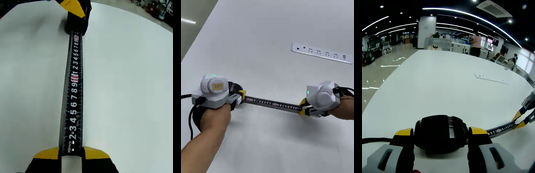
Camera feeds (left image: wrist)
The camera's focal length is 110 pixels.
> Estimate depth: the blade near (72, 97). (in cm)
That's 13.9cm.
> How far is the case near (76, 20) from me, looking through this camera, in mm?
The depth is 198mm.
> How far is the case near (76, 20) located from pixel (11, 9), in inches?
My estimate is 13.6in.
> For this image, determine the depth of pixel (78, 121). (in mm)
Approximately 125mm.
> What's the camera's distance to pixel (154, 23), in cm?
About 41.7cm from the camera.
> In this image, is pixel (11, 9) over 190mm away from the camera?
yep
